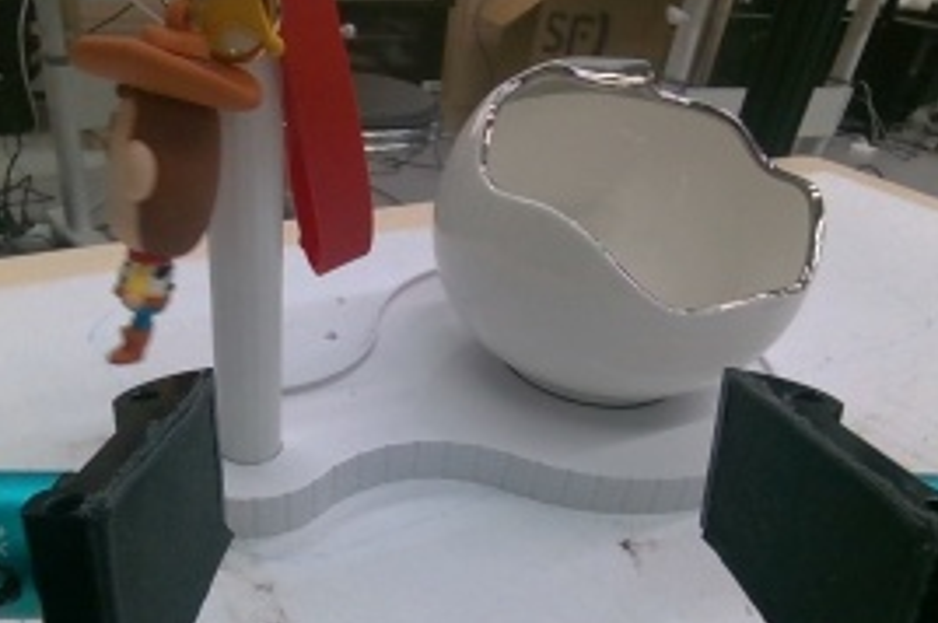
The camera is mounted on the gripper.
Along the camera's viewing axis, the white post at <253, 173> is 0.193 m out.
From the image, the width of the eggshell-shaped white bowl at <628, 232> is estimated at 0.125 m.
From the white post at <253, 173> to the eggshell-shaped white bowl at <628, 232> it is 0.196 m.
